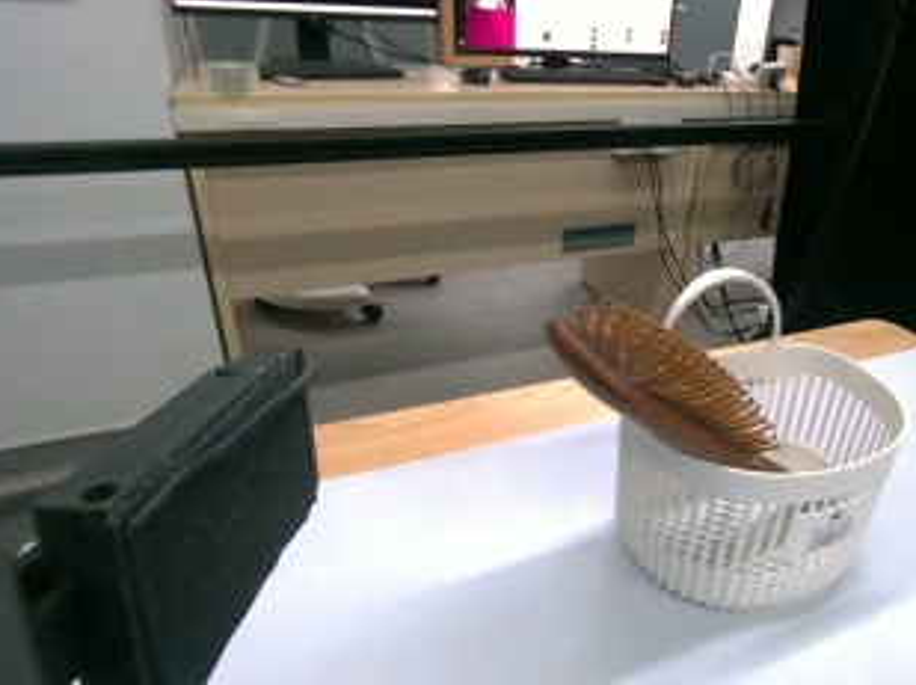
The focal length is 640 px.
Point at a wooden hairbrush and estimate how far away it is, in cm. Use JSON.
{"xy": [635, 366], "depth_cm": 27.6}
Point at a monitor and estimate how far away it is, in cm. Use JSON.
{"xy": [549, 16], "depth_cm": 167.1}
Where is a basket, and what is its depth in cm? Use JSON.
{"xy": [742, 538], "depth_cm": 31.6}
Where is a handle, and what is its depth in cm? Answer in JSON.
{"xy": [724, 277], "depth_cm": 36.6}
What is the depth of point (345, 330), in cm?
190.6
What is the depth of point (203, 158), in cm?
94.5
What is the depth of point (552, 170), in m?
1.514
